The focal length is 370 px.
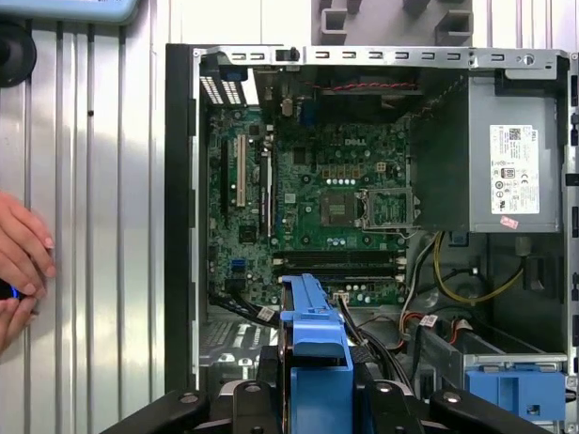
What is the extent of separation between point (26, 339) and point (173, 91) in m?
0.395

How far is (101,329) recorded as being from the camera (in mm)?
472

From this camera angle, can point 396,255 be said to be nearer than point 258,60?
No

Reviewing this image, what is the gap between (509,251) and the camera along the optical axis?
0.428 m

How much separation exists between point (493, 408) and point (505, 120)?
29.1 centimetres

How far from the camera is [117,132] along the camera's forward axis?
1.568 ft

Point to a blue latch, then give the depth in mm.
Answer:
[515, 389], 309 mm

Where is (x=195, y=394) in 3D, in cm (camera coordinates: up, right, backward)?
(-5.3, -2.8, -10.9)

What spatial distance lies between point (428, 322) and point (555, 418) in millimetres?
126

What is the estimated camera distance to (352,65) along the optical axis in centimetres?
30.7

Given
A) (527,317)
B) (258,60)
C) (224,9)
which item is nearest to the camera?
(258,60)

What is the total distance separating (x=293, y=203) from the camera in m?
0.462

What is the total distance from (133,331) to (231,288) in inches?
6.47

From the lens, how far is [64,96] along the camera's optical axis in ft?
1.564

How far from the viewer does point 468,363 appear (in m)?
0.316

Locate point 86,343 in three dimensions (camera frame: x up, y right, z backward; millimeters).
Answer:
(-163, -260, -472)

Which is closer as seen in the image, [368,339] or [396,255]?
[368,339]

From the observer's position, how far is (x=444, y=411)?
106 millimetres
